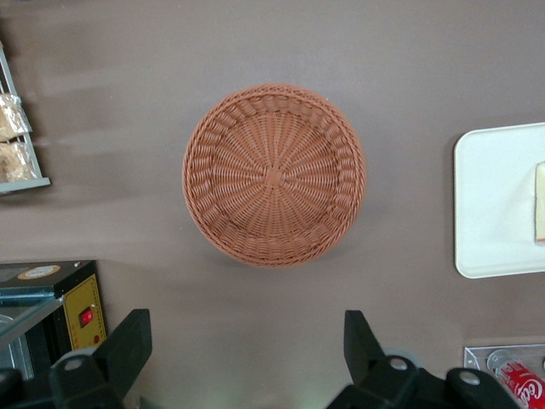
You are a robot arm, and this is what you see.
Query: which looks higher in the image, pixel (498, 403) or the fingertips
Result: The fingertips.
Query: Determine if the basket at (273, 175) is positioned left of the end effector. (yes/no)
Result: No.
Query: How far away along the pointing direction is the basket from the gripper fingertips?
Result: Approx. 41.9 cm.
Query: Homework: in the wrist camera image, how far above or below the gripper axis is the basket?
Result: Up by 4.2 cm.
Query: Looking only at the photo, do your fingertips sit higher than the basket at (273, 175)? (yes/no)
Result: No.
